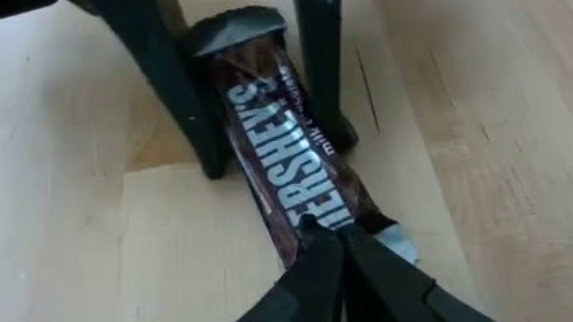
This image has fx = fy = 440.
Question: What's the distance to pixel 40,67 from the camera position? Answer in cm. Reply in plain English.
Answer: Somewhere near 14.3 centimeters.

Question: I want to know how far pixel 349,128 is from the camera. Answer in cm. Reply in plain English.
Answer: 11.4 centimeters from the camera.

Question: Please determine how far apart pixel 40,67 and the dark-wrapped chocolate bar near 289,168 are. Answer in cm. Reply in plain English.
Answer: Best guess: 9.3 centimeters.

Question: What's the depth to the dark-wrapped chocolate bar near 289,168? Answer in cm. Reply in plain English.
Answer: The dark-wrapped chocolate bar near 289,168 sits about 10.6 centimeters away.

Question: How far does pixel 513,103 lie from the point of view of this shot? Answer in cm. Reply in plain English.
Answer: Roughly 11.2 centimeters.

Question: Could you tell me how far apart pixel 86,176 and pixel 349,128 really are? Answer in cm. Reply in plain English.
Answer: Roughly 7.1 centimeters.

